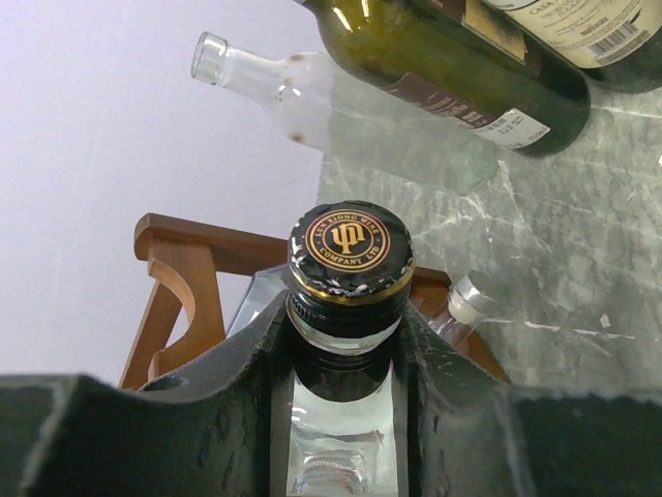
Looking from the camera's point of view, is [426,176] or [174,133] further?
[174,133]

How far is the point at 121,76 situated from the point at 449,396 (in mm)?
621

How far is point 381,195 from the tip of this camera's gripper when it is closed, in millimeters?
405

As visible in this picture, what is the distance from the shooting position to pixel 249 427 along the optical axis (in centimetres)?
8.2

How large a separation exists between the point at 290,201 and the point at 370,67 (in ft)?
1.404

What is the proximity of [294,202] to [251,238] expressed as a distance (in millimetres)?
361

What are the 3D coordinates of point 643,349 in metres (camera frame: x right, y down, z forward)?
(0.197, 0.063, 0.263)

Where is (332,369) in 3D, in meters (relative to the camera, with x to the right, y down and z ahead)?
(0.001, 0.032, 0.117)

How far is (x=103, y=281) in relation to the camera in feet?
1.833

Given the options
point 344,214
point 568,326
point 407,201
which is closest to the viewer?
point 344,214

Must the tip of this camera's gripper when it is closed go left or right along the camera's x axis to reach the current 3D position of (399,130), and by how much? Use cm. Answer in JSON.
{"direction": "right", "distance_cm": 4.7}

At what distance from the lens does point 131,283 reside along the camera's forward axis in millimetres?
573

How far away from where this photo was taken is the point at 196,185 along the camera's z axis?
613 millimetres

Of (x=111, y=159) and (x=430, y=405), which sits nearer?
(x=430, y=405)

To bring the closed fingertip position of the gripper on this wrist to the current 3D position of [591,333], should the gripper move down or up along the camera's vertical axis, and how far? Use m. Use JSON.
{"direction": "down", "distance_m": 0.041}

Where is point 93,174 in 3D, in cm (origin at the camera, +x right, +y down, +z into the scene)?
(-28.2, -8.8, 55.6)

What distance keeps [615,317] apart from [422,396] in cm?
26.8

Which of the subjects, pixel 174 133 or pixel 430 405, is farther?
pixel 174 133

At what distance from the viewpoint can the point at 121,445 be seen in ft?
0.141

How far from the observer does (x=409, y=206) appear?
49.2 cm

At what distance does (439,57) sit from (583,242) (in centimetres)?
17.1

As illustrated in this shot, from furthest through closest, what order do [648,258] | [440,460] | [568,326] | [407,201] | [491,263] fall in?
[407,201]
[491,263]
[568,326]
[648,258]
[440,460]

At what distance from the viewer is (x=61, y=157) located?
0.540m

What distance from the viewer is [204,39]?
0.952ft

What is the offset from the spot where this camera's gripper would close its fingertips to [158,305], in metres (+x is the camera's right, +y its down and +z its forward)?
(-0.125, 0.021, 0.169)

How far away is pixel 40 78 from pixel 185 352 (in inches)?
18.63

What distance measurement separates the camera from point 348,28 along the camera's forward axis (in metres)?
0.243
